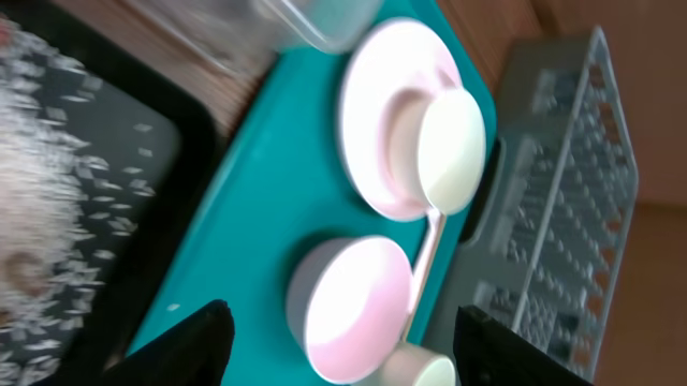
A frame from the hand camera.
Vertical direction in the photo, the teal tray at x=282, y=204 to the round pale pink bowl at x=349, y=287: down.
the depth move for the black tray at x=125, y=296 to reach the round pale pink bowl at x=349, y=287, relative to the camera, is farther
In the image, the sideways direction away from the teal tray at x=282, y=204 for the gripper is right.
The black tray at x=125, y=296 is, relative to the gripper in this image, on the left.
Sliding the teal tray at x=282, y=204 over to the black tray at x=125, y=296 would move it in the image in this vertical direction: down.
